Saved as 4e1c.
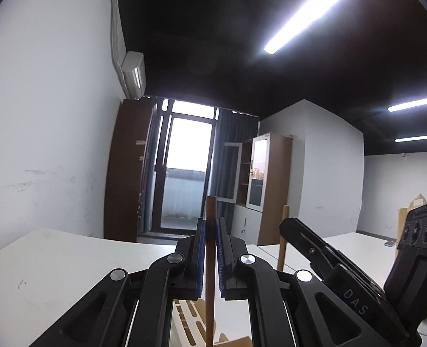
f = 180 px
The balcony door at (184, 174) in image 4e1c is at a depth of 3.2 m.
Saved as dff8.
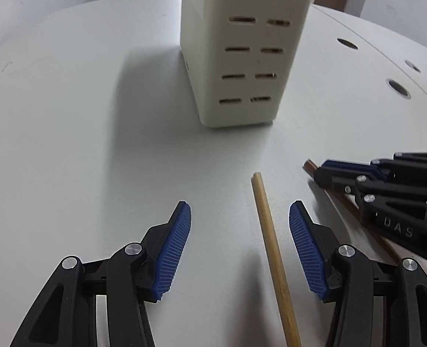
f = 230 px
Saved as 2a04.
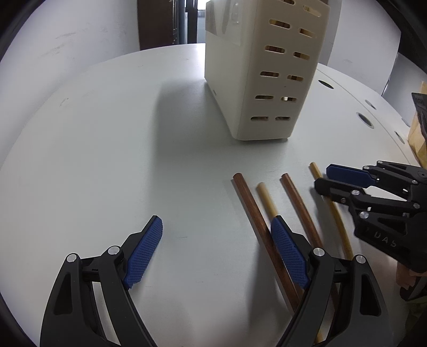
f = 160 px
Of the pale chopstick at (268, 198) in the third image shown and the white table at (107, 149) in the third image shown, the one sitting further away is the white table.
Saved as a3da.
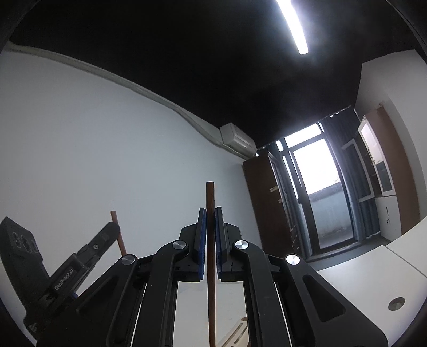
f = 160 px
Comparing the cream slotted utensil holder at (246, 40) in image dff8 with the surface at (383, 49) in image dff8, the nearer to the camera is the cream slotted utensil holder at (246, 40) in image dff8.
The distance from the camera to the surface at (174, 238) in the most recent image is 1.0 m.
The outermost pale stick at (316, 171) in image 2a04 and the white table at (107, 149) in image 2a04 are 0.2 m apart.
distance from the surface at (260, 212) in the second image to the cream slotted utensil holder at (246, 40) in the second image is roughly 0.1 m
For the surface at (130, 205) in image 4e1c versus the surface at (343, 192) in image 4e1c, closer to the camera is the surface at (130, 205) in image 4e1c.
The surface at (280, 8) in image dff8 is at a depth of 0.1 m.
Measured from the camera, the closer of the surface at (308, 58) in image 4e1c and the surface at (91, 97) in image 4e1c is the surface at (91, 97) in image 4e1c.
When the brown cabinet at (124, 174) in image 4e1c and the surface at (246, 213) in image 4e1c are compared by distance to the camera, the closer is the brown cabinet at (124, 174) in image 4e1c.
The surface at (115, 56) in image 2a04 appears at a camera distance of 0.9 m.
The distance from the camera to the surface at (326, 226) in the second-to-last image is 0.1 m.
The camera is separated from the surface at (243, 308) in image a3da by 0.5 m.
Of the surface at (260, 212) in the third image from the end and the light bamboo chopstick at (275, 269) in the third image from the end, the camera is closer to the light bamboo chopstick at (275, 269) in the third image from the end.
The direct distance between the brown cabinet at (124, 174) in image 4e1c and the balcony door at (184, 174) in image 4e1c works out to 1.4 m.
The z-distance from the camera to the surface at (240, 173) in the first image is 3.0 m.
